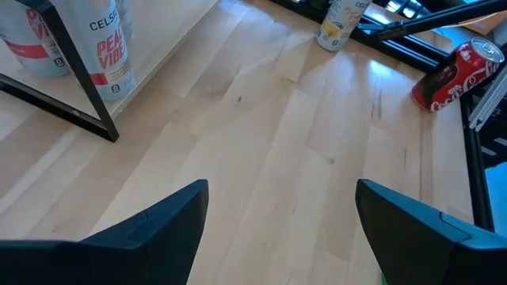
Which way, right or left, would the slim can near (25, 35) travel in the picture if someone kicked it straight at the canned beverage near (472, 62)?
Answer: right
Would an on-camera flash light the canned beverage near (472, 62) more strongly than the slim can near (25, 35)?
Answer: no
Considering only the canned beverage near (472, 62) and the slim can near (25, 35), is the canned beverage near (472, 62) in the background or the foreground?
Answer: the background
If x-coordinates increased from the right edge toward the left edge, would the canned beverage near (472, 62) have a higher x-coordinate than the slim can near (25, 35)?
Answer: no
